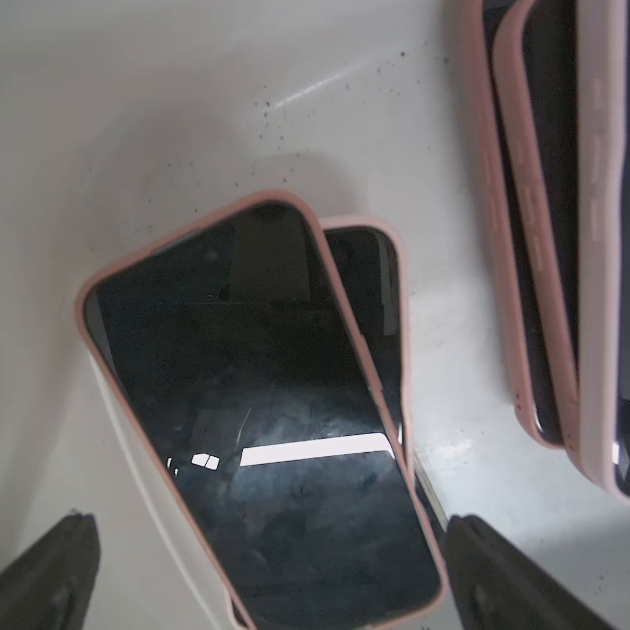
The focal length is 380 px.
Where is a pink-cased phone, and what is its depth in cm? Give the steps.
Position in the image: (250, 398)
Edge pixels: (166, 482), (374, 386)
Apparent span = sqrt((374 - 166)^2 + (482 - 386)^2) = 229 px
Actual span ≈ 7.1 cm
Distance = focal length * actual span / apparent span = 380 * 7.1 / 229 = 11.8 cm
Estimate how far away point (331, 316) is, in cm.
10.9
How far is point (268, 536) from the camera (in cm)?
12.8
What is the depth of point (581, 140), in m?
0.093
